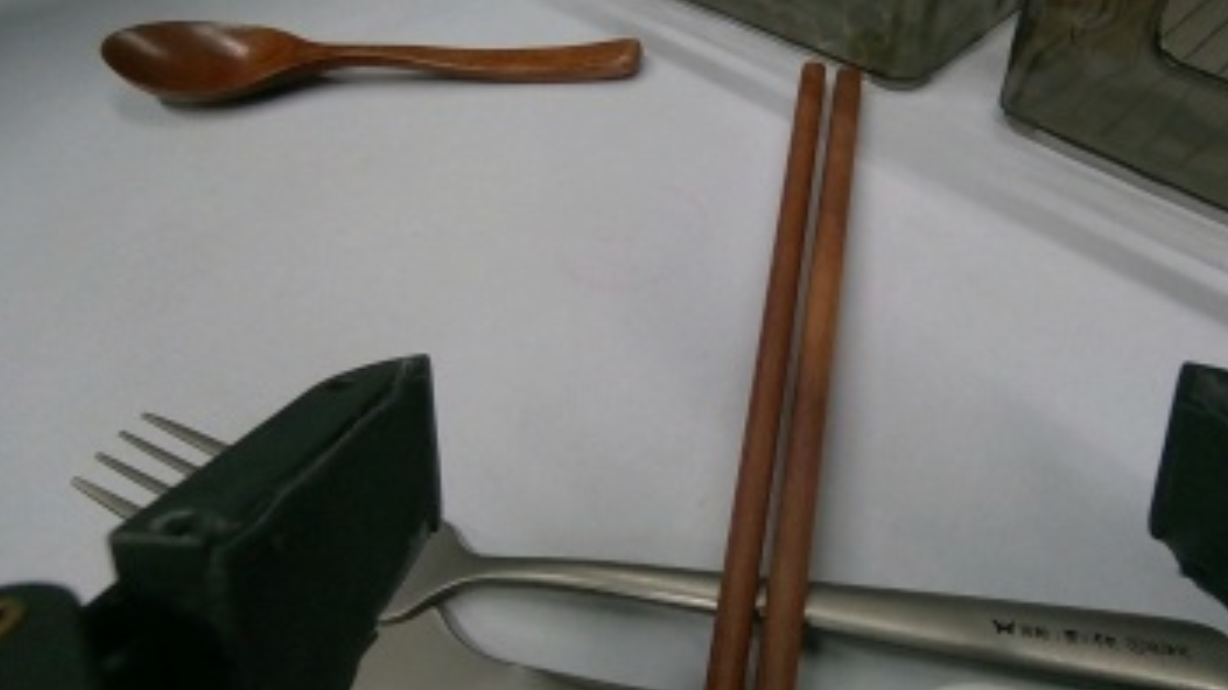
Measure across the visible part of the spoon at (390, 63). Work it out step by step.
True size ≈ 17.8 cm
Opposite edges: (106, 63), (638, 63)
Size in pixels = 638 − 106 = 532 px
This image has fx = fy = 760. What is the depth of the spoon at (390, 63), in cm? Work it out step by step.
Depth = focal length × true size / size in pixels = 760 × 17.8 / 532 = 25.4 cm
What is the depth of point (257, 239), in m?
0.21
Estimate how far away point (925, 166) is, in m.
0.20
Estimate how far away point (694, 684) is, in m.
0.12
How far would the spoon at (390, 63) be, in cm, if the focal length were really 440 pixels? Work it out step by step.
Depth = focal length × true size / size in pixels = 440 × 17.8 / 532 = 14.7 cm
